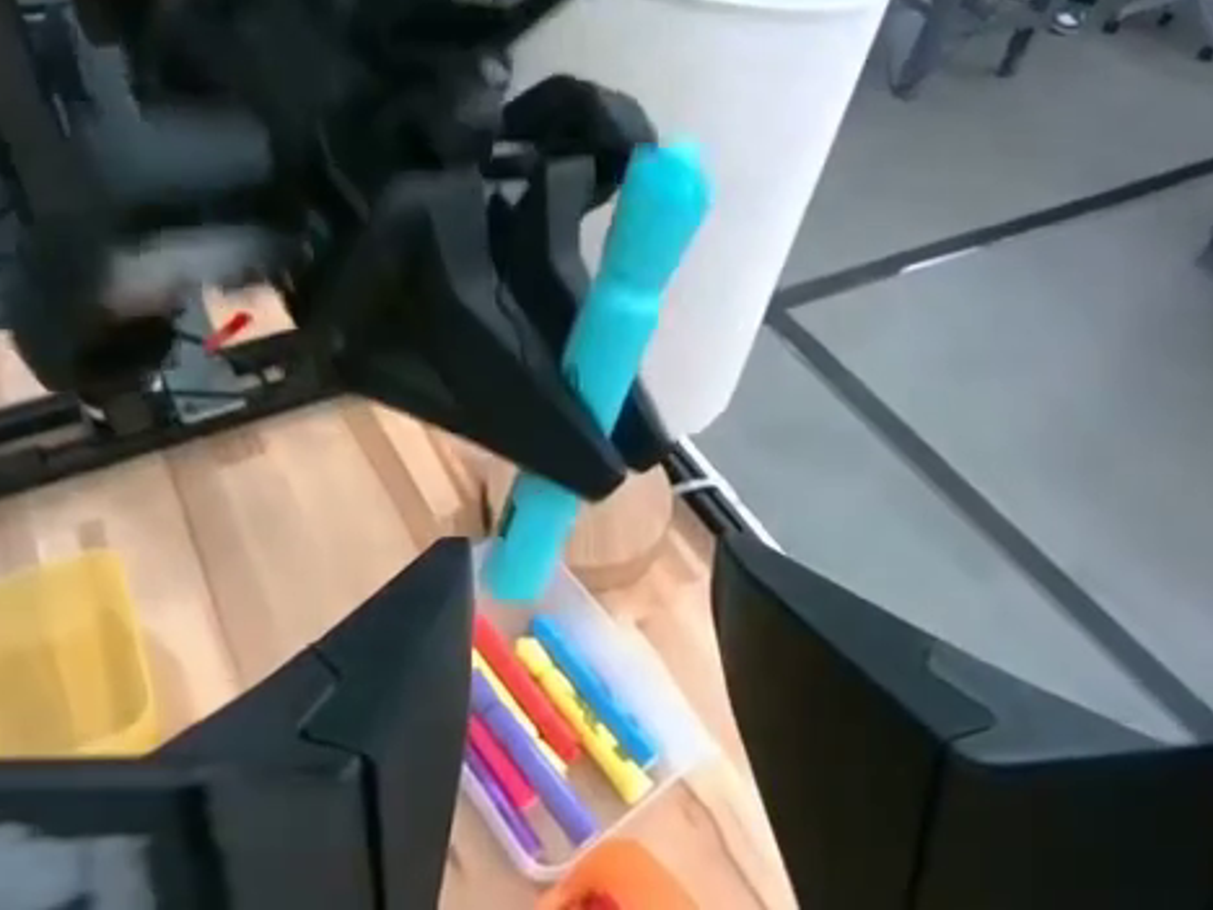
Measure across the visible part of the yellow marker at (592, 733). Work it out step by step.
Physical span ≈ 11.9 cm
Opposite edges: (517, 640), (642, 796)
Span in the image = √((642 - 517)² + (796 - 640)²) = 200 px
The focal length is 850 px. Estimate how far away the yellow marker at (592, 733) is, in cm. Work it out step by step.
Distance = focal length · physical span / span in the image = 850 · 11.9 / 200 = 50.6 cm
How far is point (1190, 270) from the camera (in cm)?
255.5
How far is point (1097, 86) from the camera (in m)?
3.40
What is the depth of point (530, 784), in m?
0.49
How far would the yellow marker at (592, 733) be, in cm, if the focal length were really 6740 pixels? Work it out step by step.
Distance = focal length · physical span / span in the image = 6740 · 11.9 / 200 = 401.0 cm
